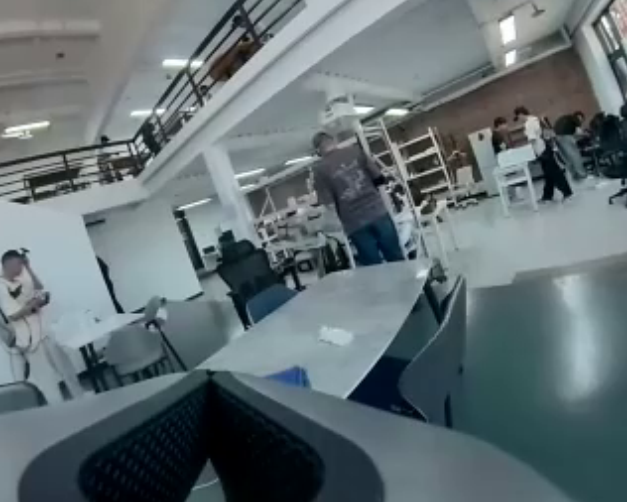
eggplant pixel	no eggplant visible
camera-to-surface at column 100, row 241 distance (m)	4.7
table position in the image	column 334, row 310
